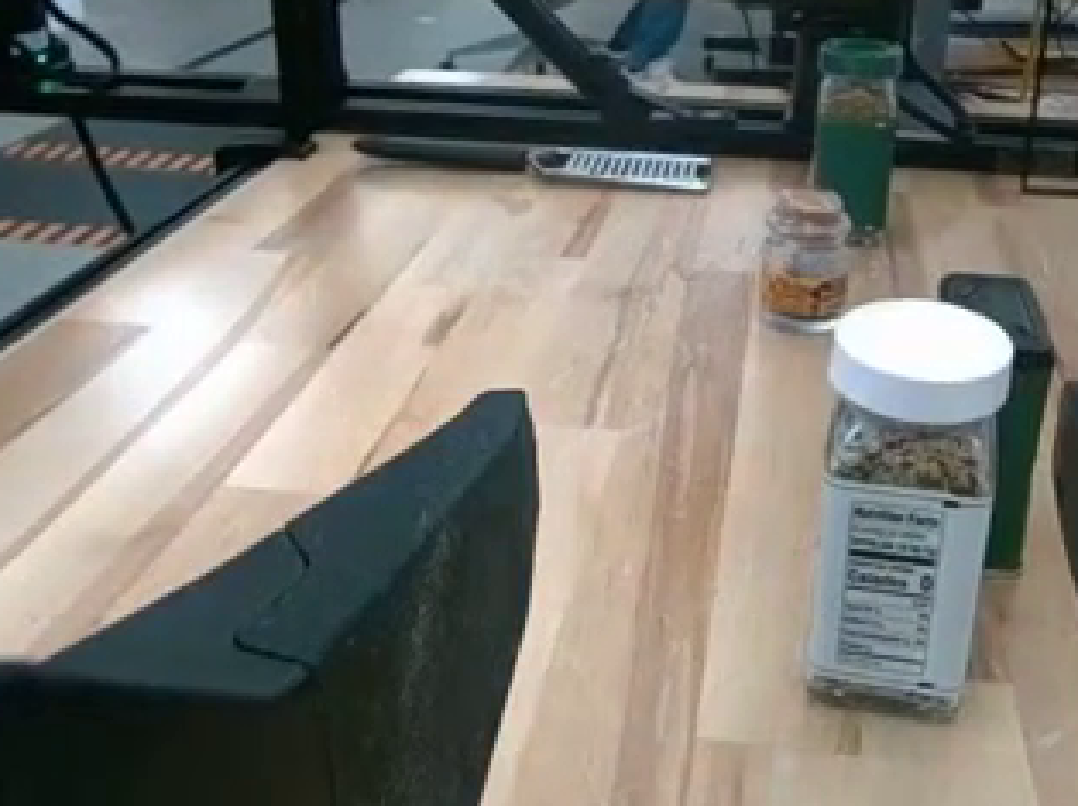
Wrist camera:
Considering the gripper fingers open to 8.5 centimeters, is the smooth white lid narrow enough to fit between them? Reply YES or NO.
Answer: YES.
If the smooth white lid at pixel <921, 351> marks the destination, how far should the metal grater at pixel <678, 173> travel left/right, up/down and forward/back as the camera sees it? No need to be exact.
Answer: Right by 7 centimeters, then down by 7 centimeters, then back by 44 centimeters.
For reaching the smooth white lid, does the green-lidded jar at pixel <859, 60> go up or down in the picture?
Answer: Down.
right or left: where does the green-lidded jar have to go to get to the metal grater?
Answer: Left.
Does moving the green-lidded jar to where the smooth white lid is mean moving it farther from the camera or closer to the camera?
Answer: Closer.
